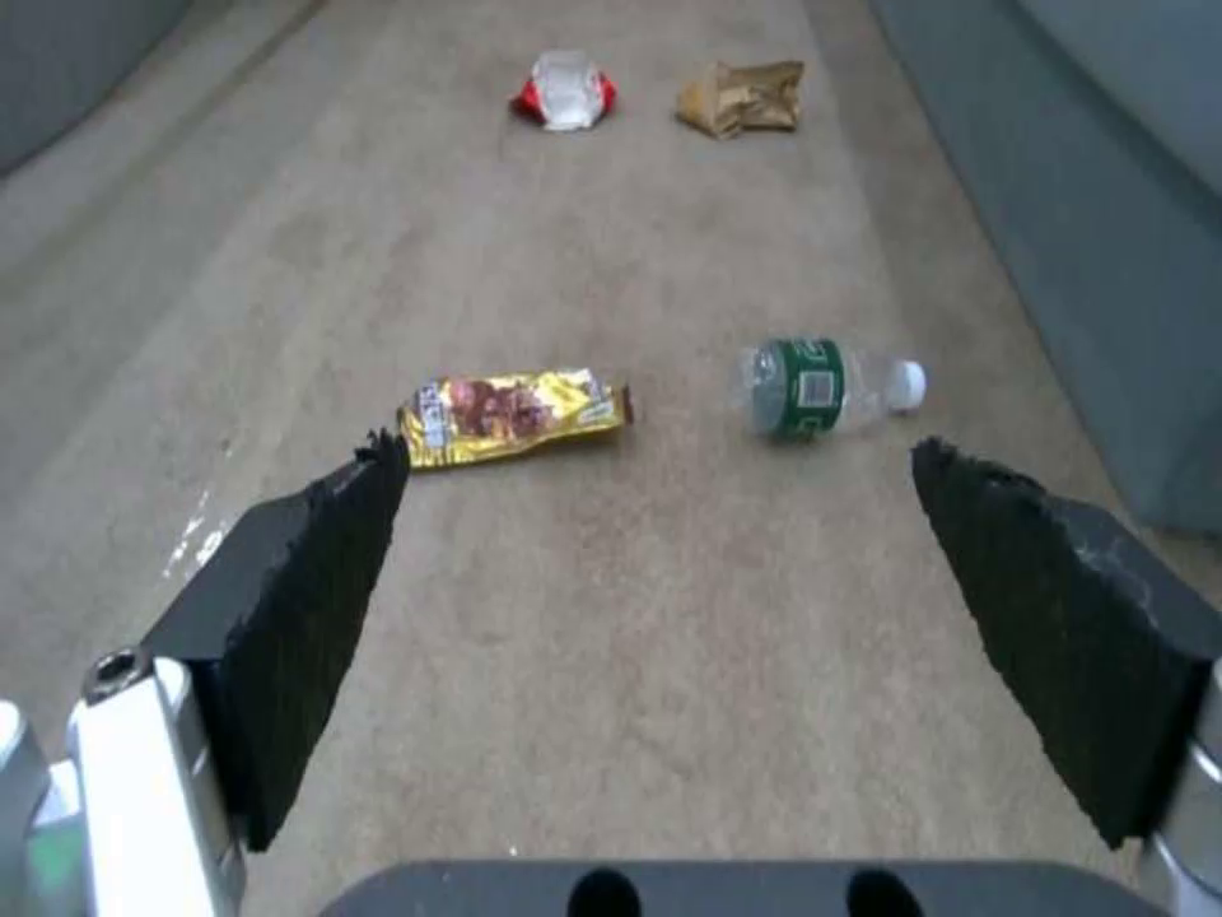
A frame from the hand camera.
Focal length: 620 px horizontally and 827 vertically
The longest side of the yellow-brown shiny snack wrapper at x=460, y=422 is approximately 195 millimetres.
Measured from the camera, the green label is 493 millimetres away.
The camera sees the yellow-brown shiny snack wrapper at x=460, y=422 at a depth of 528 millimetres.
